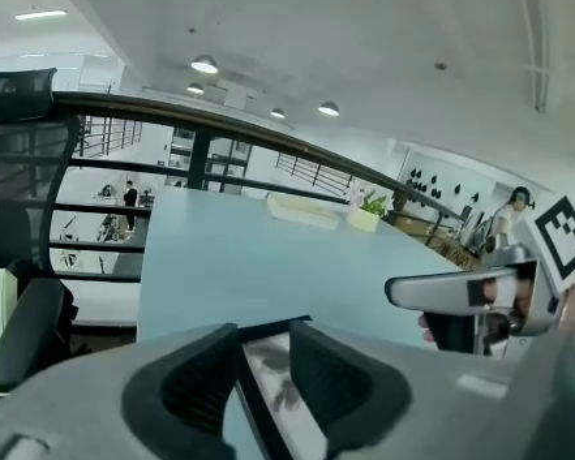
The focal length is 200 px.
In the depth comparison of pixel [347, 274] and pixel [419, 112], the closer one is pixel [347, 274].
The straight-line distance between pixel [419, 112] and pixel [197, 348] is 4990 millimeters.
Relative to the camera, pixel [283, 297] is deeper than pixel [197, 348] by 193 millimeters.
